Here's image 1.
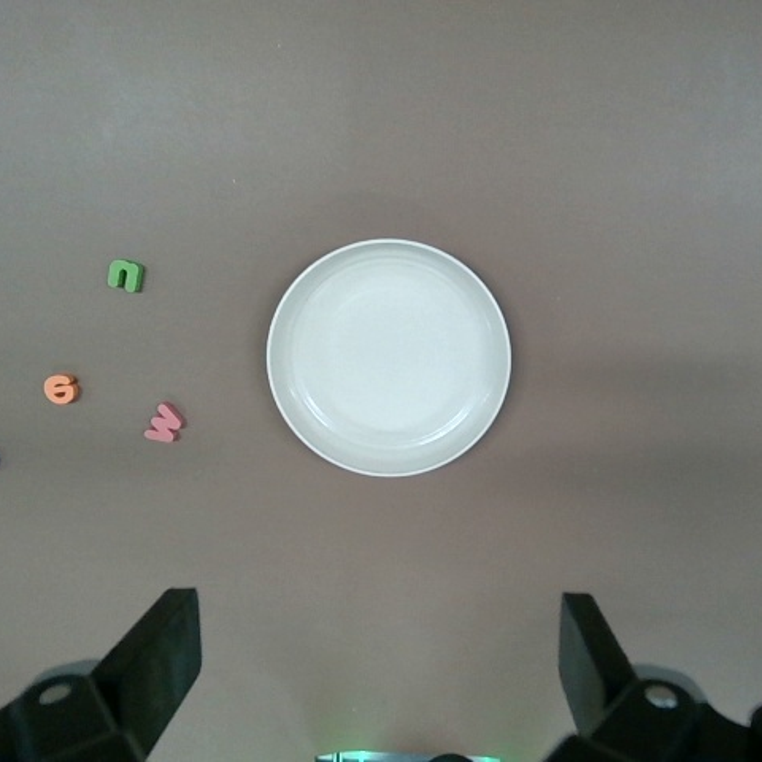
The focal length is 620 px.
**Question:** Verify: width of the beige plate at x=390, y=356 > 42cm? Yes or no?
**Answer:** No.

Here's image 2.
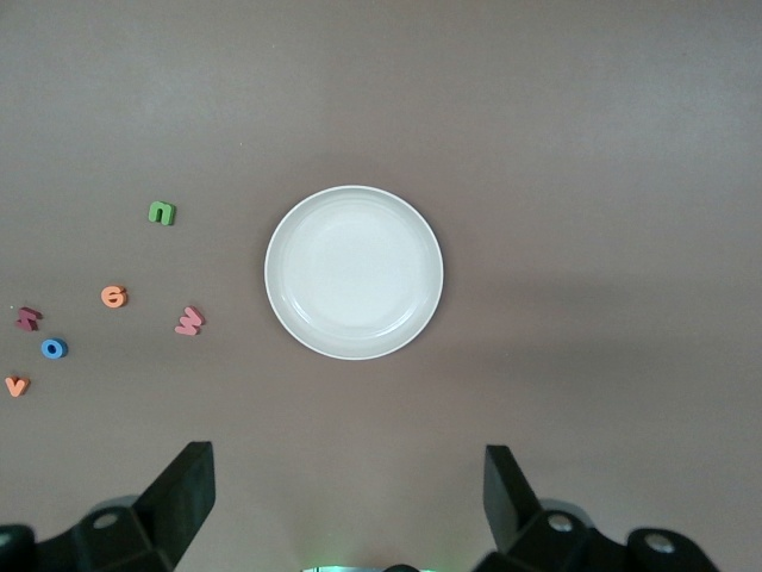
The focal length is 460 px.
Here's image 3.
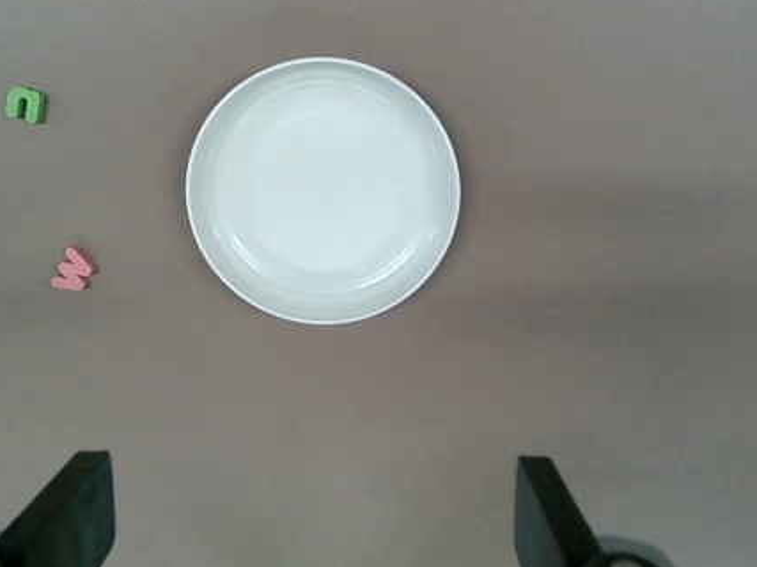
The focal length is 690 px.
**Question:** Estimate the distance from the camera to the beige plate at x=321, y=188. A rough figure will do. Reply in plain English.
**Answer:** The camera is separated from the beige plate at x=321, y=188 by 52cm.

